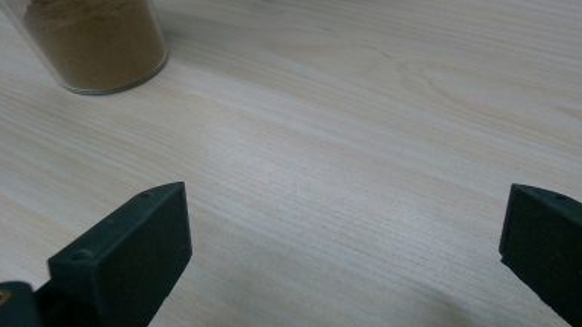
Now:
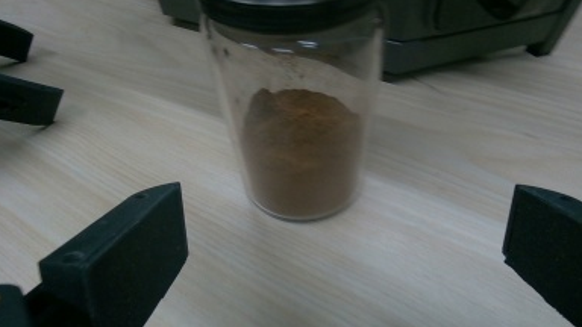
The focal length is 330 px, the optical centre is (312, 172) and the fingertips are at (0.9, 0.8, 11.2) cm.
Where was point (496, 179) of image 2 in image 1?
[283, 60]
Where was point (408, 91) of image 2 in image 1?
[238, 0]
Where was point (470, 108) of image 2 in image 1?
[287, 11]
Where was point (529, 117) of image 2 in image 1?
[336, 18]
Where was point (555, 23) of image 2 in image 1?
out of view
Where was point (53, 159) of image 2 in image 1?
out of view
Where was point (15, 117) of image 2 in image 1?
out of view
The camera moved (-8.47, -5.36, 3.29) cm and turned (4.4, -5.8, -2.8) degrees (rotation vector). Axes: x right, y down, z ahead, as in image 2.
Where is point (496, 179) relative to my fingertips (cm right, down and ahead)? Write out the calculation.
Match in image 1: (283, 60)
Lens distortion: small
Without the rotation = (283, 60) rotated by (-4.4, 5.8, 2.8) degrees = (322, 87)
Shift in x = 322 - 496 = -174 px
Pixels from centre = 322 - 312 = 10 px
Depth = (focal length × move right - pixels from centre × move ahead) / shift = (330 × (-8.47) - 10 × 3.29) / (-174) = (-2795.1 - 32.9) / (-174) = -2828 / (-174) = 16.3 cm
Right of the camera = (x - centre x) × depth / focal length = (496 - 312) × 16.3 / 330 = 9.1 cm
Down from the camera = (y - centre y) × depth / focal length = (179 - 172) × 16.3 / 330 = 0.3 cm
Offset = (right, down, depth) - fingertips = (9.1, 0.3, 16.3) - (0.9, 0.8, 11.2) = (8.2, -0.5, 5.1) cm
Is that point where the fingertips would close? no
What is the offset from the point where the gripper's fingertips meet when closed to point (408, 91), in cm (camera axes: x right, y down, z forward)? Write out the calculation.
Match in image 1: (238, 0)
Lens distortion: small
Without the rotation = (238, 0) rotated by (-4.4, 5.8, 2.8) degrees = (282, 31)
Shift in x = 282 - 408 = -126 px
Pixels from centre = 282 - 312 = -30 px
Depth = (focal length × move right - pixels from centre × move ahead) / shift = (330 × (-8.47) - (-30) × 3.29) / (-126) = (-2795.1 - (-98.7)) / (-126) = -2696.4 / (-126) = 21.4 cm
Right of the camera = (x - centre x) × depth / focal length = (408 - 312) × 21.4 / 330 = 6.2 cm
Down from the camera = (y - centre y) × depth / focal length = (91 - 172) × 21.4 / 330 = -5.3 cm
Offset = (right, down, depth) - fingertips = (6.2, -5.3, 21.4) - (0.9, 0.8, 11.2) = (5.3, -6.1, 10.2) cm
Is that point where the fingertips would close? no
